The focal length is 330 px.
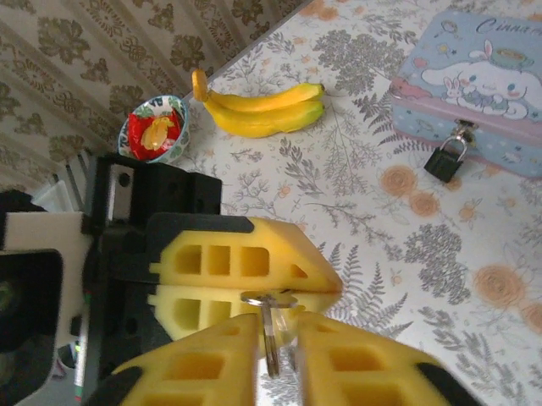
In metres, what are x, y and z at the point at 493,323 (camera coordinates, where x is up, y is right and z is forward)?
(-0.113, 0.206, 0.306)

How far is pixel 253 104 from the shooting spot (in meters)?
0.476

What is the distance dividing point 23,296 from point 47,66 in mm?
538

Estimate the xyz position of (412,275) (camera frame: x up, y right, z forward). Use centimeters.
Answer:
(-7.6, 14.7, 34.6)

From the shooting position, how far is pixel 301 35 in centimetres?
54.6

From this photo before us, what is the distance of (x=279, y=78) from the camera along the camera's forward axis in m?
0.524

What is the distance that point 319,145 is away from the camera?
0.449m

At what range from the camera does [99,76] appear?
54.8 cm

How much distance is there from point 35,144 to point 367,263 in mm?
577

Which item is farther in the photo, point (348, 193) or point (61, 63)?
point (61, 63)

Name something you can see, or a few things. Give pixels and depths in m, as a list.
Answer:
- bananas (262, 110): 0.471 m
- pale blue cartoon tin (474, 85): 0.327 m
- small bowl (157, 135): 0.502 m
- padlock (445, 159): 0.357 m

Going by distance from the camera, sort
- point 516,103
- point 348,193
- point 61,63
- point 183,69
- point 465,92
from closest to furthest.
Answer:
1. point 516,103
2. point 465,92
3. point 348,193
4. point 61,63
5. point 183,69

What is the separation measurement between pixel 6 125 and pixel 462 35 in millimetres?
654

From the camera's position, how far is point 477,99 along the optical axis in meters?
0.320

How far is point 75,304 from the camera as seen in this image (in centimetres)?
13.1

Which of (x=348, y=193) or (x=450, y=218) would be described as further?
(x=348, y=193)

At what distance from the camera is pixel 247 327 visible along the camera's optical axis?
0.262 feet

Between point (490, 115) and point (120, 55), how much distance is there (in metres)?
0.541
